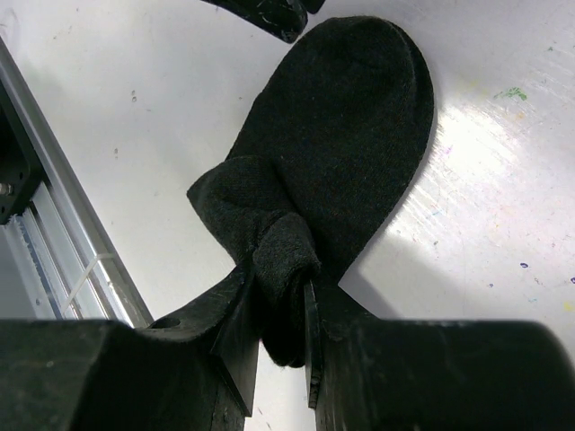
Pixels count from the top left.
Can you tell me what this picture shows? A gripper with dark jaws is pinching a piece of black fabric that looks like a sock, over a white surface with small marks and specks on it.
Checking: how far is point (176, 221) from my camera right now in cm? 21.6 centimetres
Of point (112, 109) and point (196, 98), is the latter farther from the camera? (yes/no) no
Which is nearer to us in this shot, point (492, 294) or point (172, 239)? point (492, 294)
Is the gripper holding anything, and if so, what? Yes, it is pinching a folded piece of black fabric that looks like a sock.
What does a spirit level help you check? It helps you check whether a surface is perfectly horizontal or vertical.
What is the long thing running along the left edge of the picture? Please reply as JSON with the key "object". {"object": "a grey metal rail or bar"}
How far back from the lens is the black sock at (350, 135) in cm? 15.3 centimetres
